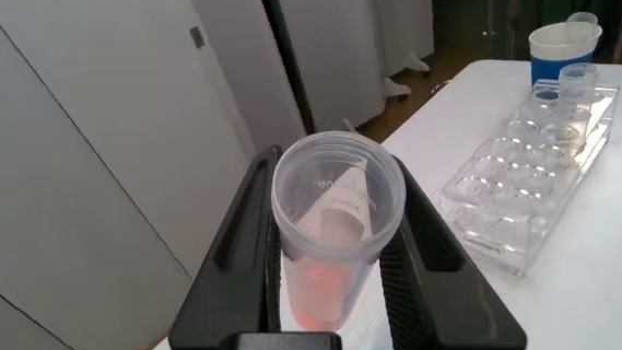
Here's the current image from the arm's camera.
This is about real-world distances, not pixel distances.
The point at (236, 187) lies at a distance from the point at (563, 150) of about seventy-nine centimetres.
The point at (117, 327) lies at a distance from the point at (186, 43) of about ninety-three centimetres.
The point at (326, 168) lies at a distance from the point at (209, 321) of about five centimetres.
The distance between the camera and the point at (326, 168) comes out to ten centimetres.
The point at (117, 327) has a depth from the camera of one hundred eleven centimetres.
Looking at the point at (236, 187) and the point at (209, 321), the one further back is the point at (236, 187).
Depth comparison of the point at (495, 14) and the point at (186, 43): the farther is the point at (495, 14).
